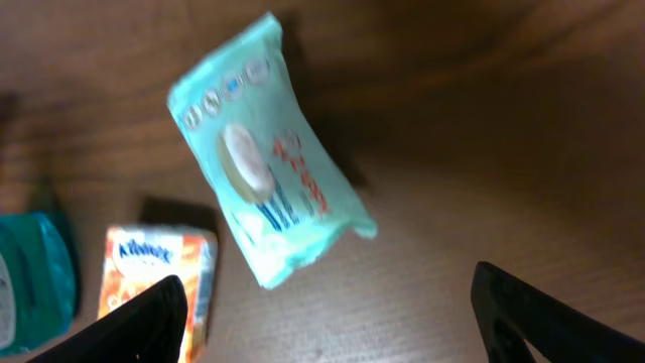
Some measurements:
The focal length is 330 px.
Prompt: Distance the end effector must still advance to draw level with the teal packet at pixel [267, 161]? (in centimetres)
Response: 8 centimetres

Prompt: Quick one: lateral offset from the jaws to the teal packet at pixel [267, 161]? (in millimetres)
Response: left 25 millimetres

